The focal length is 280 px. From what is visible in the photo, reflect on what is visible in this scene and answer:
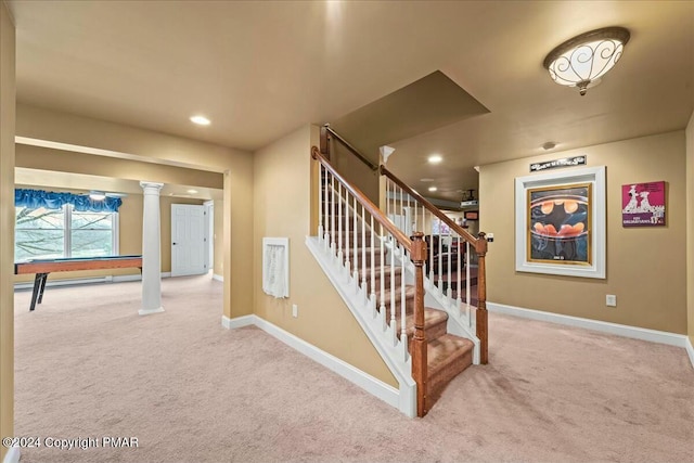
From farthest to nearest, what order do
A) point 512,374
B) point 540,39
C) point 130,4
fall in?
point 512,374 > point 540,39 > point 130,4

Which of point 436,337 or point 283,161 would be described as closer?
point 436,337

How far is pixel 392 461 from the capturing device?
146 cm

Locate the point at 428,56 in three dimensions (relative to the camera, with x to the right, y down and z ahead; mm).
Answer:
(516, -1100, 1744)

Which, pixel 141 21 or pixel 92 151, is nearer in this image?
pixel 141 21

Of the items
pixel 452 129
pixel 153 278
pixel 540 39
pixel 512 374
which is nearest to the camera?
pixel 540 39

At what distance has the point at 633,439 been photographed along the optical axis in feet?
5.35

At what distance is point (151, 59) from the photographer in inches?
69.9

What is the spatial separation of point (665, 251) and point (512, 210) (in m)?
1.65

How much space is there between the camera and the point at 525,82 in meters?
2.08

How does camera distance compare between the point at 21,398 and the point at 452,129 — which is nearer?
the point at 21,398

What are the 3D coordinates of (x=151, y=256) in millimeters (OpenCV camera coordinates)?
(-3062, 390, 4332)

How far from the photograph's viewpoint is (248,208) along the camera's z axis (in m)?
3.75

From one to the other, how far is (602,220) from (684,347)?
1.52 metres

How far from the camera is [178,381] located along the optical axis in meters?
2.28

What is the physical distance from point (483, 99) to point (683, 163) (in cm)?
259

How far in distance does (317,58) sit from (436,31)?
0.72 meters

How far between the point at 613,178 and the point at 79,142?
5.88m

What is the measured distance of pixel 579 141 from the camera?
3436 mm

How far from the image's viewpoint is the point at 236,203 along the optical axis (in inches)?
143

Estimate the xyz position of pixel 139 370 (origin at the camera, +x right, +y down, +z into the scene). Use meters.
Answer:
(-1.84, 1.23, 2.46)

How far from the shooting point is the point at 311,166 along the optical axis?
2818 millimetres

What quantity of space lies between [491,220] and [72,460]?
5.09 m
